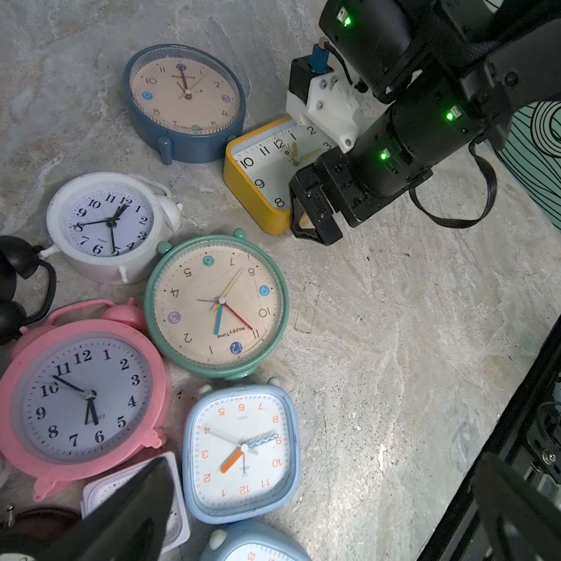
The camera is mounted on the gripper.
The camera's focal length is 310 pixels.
remaining TCP advance to the alarm clock seen at (82,396) - 11.2 centimetres.
L/R of the alarm clock seen at (82,396) w.r.t. gripper - Left.
finger alignment to the yellow rectangular clock seen at (263,156) - Left: 6.7 centimetres / up: 5.1 centimetres.
fingertips to the teal round clock seen at (216,305) along approach axis - 18.8 centimetres.
the yellow rectangular clock seen at (263,156) offset from fingertips along pointing direction - 30.5 centimetres.
